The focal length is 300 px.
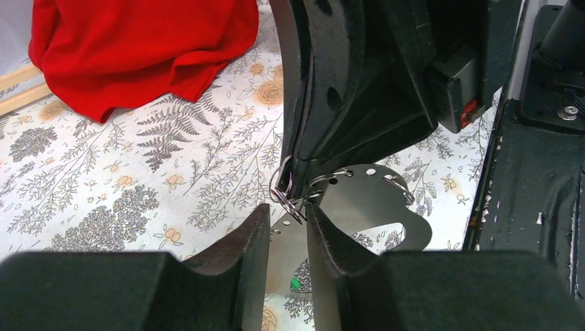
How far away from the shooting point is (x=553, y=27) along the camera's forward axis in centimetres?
29.3

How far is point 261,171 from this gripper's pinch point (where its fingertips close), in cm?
15.3

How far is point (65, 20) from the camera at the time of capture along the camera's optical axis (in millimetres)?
354

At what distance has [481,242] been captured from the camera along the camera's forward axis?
22.8 centimetres

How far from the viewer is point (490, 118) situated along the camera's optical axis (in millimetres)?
291

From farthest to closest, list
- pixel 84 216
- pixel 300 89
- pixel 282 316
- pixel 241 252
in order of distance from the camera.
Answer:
pixel 84 216 > pixel 282 316 > pixel 300 89 > pixel 241 252

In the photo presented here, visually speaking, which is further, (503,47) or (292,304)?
(292,304)

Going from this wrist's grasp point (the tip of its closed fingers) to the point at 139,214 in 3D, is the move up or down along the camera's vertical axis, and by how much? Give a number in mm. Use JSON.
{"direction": "down", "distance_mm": 27}

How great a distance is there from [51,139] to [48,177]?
0.216 ft

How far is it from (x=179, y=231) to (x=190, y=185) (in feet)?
0.164

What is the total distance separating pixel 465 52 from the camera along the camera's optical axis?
0.089 metres

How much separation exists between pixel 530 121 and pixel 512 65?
0.086 m

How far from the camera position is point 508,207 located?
0.239 m

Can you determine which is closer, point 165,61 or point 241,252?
point 241,252

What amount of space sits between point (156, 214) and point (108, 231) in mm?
49

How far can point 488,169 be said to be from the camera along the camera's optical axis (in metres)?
0.261

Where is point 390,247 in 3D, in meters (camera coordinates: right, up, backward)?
(0.077, -0.063, -0.237)

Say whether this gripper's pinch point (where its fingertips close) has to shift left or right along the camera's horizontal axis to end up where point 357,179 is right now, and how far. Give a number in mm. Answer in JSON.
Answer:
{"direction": "right", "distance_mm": 34}

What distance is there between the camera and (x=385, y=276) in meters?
0.035

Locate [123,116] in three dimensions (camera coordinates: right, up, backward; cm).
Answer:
(-22.0, 6.8, -37.9)

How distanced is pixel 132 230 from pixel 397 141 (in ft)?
0.848

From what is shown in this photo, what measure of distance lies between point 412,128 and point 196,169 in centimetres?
23.8

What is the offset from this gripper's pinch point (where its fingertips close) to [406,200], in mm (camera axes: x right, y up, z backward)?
(61, 2, -5)

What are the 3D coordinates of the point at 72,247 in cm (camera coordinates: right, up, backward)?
(-21.2, -7.5, -28.1)

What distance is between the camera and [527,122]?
0.276m

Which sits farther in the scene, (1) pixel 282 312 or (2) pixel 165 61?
(2) pixel 165 61

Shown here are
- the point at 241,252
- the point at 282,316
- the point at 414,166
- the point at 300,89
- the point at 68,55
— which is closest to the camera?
the point at 241,252
